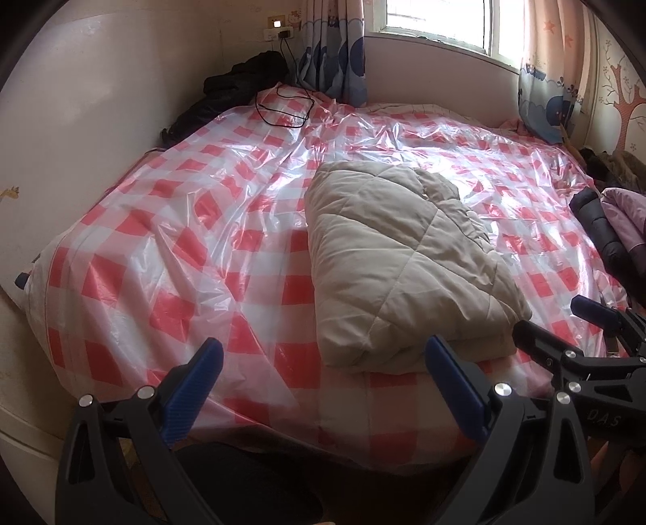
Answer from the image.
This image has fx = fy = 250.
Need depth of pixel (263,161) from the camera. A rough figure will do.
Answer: 0.63 m.
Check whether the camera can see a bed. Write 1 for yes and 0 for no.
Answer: 1
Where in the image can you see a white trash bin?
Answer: I can't find the white trash bin in this picture.
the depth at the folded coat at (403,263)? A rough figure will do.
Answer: 0.23 m.
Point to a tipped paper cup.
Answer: I can't find the tipped paper cup in this picture.
